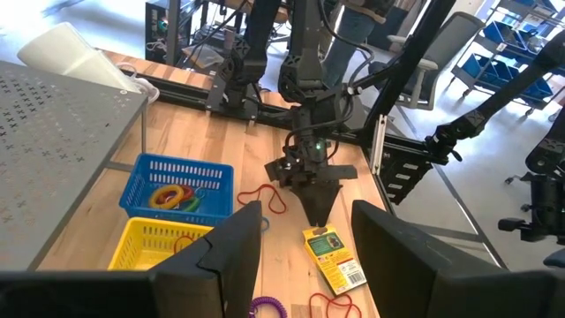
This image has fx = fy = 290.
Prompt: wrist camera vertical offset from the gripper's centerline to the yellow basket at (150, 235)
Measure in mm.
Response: down 170

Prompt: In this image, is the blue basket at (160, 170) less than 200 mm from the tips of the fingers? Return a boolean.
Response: False

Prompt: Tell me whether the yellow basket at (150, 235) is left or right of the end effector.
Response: left

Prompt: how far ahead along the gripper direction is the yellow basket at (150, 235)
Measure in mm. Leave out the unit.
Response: 230

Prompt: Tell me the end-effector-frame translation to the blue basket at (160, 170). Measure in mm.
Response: left 220, down 122, forward 347

